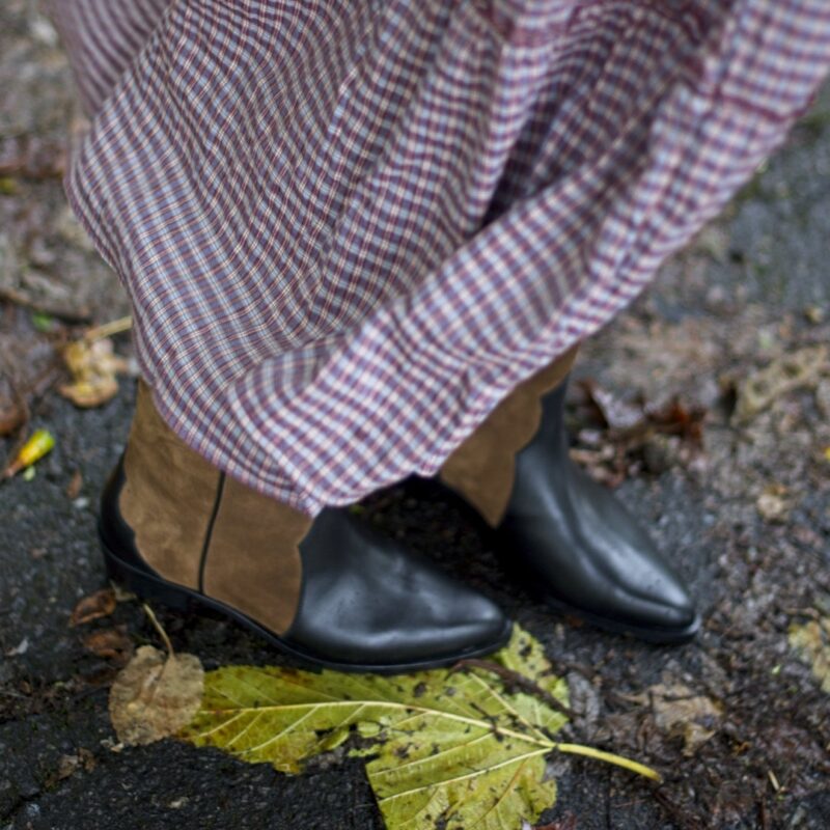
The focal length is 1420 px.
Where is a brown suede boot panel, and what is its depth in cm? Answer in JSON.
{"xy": [166, 495], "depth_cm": 87.3}
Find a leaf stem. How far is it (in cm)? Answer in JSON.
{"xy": [609, 759], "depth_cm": 89.3}
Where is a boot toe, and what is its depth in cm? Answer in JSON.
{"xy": [384, 604], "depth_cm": 90.8}
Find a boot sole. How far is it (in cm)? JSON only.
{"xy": [211, 605], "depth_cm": 92.1}
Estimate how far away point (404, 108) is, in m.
0.71
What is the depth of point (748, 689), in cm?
94.7
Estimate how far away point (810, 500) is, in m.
1.08
